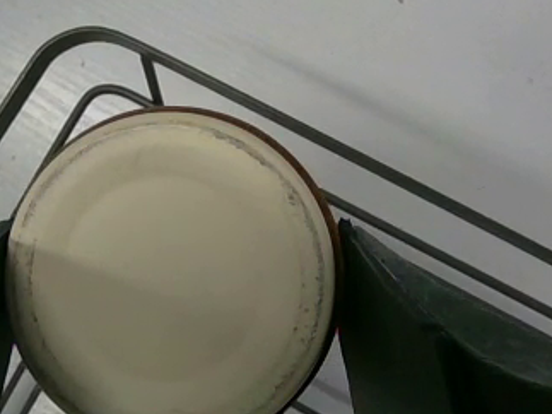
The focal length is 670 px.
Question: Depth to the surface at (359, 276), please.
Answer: Looks like 130 mm.

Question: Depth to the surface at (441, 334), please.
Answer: Looks like 90 mm.

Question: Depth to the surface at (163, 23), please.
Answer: Looks like 311 mm.

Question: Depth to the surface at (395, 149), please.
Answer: Looks like 309 mm.

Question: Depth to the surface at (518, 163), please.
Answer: Looks like 310 mm.

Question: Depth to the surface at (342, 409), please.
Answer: Looks like 297 mm.

